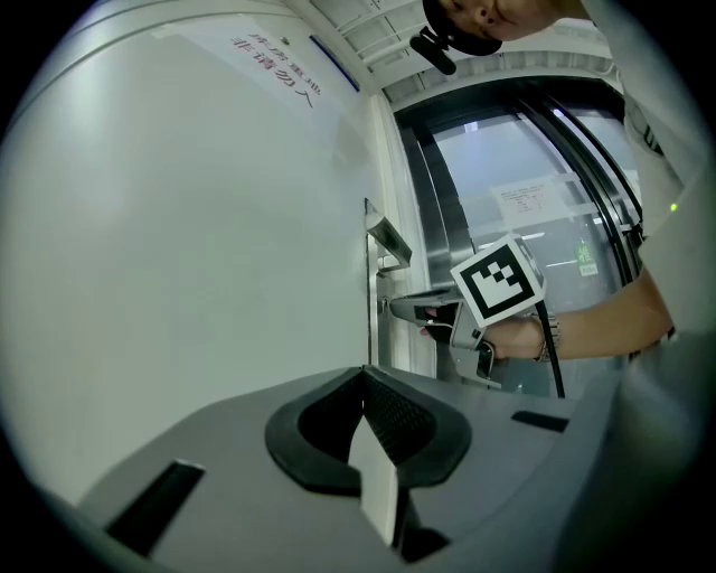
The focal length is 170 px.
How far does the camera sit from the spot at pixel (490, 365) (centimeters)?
15.8
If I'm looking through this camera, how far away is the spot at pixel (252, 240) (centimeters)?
12.2
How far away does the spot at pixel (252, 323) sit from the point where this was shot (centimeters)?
11.3
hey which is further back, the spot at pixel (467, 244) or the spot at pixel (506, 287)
spot at pixel (467, 244)
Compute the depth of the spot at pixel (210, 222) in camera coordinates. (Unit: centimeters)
9.4
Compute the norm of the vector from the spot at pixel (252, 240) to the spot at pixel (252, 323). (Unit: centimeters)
6.7
